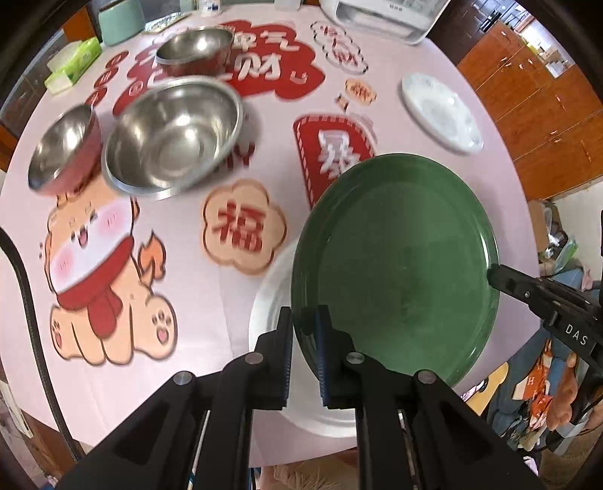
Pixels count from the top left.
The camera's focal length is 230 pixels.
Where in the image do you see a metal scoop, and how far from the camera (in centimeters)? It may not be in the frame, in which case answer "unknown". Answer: unknown
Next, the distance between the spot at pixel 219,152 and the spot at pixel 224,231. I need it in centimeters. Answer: 7.5 cm.
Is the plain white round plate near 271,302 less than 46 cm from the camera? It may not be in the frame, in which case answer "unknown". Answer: Yes.
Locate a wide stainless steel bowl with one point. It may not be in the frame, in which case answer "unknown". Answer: 173,132
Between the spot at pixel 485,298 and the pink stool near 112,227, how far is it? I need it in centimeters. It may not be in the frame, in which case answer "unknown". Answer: unknown
